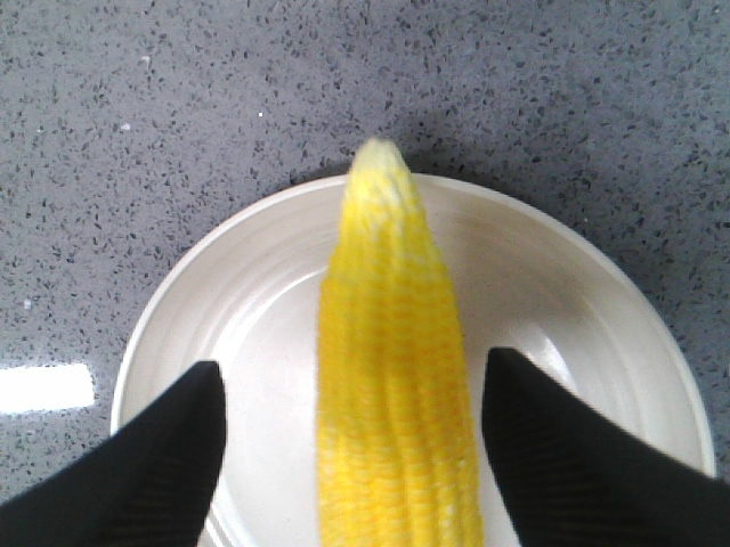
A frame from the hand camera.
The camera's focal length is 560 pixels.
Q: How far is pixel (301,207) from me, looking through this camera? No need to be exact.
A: 19 cm.
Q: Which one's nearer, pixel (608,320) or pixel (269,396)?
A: Pixel (608,320).
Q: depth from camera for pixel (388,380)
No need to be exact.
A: 13 cm.
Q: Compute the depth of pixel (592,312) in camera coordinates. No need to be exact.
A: 18 cm.
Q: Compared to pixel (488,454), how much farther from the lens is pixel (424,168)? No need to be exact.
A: 8 cm.
